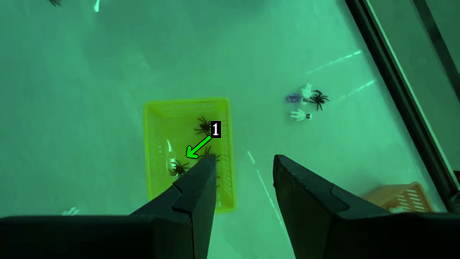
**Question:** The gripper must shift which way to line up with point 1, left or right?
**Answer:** Pretty sure it's left.

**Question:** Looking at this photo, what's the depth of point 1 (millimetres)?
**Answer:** About 356 millimeters from the camera.

